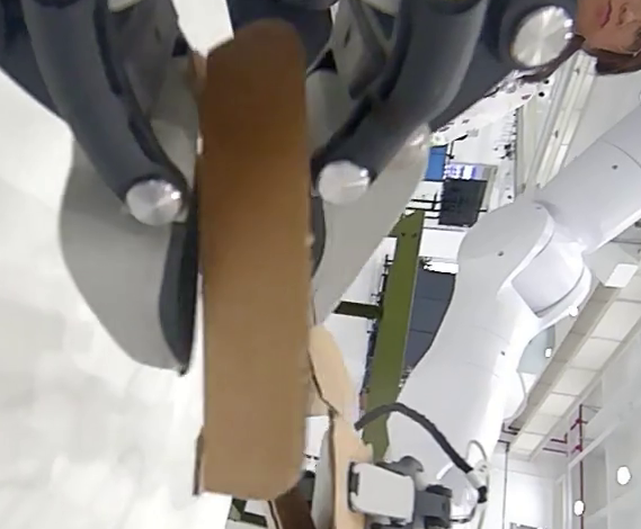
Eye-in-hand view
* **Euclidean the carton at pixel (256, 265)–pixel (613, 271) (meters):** 6.35
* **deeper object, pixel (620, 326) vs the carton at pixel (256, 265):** pixel (620, 326)
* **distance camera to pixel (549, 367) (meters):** 6.38
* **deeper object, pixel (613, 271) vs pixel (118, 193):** pixel (613, 271)
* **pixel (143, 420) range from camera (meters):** 0.38
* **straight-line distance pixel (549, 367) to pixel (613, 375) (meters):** 0.72
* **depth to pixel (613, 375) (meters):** 6.43
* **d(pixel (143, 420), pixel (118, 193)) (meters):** 0.33
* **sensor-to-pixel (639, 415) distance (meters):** 6.04
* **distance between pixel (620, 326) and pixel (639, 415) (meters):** 0.96
